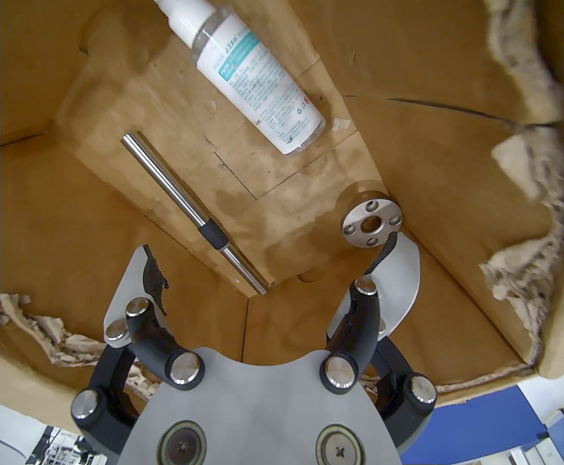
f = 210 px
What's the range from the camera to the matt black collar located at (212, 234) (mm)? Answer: It's about 229 millimeters away.
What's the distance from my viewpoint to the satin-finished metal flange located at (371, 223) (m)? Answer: Approximately 0.219 meters.
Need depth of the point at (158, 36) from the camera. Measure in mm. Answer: Looks like 146 millimeters.
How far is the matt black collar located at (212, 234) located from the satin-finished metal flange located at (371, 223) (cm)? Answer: It's about 16.9 centimeters.
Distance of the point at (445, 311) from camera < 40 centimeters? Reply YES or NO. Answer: YES
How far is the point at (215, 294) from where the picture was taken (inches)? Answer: 10.5 inches.
